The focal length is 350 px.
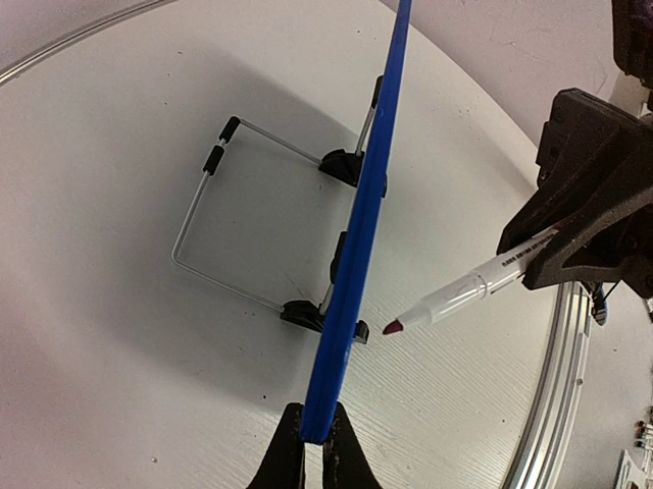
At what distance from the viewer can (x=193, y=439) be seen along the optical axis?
21.1cm

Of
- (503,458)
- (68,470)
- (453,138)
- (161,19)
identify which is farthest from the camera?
(453,138)

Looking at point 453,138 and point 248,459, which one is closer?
point 248,459

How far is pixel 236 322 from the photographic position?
0.847 feet

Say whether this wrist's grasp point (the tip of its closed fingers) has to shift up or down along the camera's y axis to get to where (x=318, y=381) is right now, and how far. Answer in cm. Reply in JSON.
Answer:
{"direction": "up", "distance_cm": 2.2}

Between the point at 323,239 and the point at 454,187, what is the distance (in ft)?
0.709

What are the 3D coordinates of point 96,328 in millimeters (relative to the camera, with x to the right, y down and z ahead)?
(-162, 66, 213)

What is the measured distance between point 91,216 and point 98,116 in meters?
0.108

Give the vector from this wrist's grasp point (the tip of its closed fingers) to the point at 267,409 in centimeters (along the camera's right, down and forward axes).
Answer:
(-3.8, 7.8, 14.7)

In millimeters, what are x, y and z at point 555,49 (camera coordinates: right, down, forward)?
(447, -355, 479)

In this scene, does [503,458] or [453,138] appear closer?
[503,458]

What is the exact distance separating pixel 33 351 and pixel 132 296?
92mm

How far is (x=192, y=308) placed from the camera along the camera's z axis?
0.817 ft

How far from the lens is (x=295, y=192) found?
0.326 m

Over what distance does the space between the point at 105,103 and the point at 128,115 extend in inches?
1.23

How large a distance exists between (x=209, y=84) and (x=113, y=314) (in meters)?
0.253

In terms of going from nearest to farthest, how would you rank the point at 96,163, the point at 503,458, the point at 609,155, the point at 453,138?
1. the point at 609,155
2. the point at 96,163
3. the point at 503,458
4. the point at 453,138

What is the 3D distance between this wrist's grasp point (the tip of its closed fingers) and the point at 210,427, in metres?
0.171

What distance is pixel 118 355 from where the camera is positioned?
21.3cm

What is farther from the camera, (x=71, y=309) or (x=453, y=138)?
(x=453, y=138)

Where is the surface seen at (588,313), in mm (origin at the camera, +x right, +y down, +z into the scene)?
(459, 128, 456)

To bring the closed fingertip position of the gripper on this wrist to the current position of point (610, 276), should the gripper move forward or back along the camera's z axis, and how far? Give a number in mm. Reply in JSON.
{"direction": "forward", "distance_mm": 27}

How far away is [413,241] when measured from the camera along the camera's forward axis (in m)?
0.362

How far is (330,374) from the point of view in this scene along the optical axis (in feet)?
0.220

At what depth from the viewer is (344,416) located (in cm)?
8.3

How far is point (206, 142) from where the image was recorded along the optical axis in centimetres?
30.9

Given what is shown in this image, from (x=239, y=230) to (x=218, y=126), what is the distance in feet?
0.368
